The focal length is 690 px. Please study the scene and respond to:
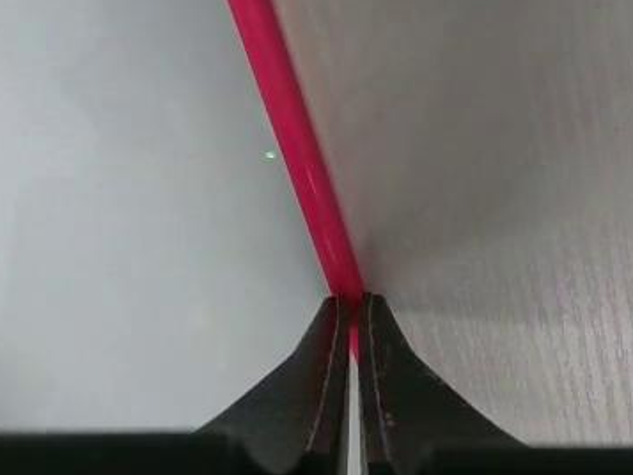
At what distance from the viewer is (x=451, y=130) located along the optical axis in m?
0.126

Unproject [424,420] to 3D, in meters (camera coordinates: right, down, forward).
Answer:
(0.013, 0.022, 0.081)

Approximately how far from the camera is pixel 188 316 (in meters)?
0.177

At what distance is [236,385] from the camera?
18.5cm

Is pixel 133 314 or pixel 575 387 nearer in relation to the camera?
pixel 575 387

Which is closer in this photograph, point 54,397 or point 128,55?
point 128,55

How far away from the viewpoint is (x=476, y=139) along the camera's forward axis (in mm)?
125

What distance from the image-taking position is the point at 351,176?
13.9 cm

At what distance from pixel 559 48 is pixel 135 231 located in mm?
104

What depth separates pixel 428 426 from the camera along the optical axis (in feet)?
0.260

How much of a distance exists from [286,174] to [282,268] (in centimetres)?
2.5

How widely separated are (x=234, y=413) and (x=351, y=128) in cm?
6.6

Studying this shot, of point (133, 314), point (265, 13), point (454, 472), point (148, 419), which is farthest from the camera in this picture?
point (148, 419)

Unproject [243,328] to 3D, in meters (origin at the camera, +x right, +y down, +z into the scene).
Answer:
(-0.018, 0.022, 0.172)

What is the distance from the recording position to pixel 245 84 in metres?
0.135

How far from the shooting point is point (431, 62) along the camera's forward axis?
0.121 m

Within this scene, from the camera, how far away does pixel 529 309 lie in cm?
14.1

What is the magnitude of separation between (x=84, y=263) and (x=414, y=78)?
101 mm

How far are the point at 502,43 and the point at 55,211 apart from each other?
0.375 feet

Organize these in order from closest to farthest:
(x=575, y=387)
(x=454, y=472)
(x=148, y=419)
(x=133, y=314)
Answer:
(x=454, y=472), (x=575, y=387), (x=133, y=314), (x=148, y=419)

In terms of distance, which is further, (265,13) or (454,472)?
(265,13)

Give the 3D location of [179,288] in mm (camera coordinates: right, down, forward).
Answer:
(-33, 12, 172)
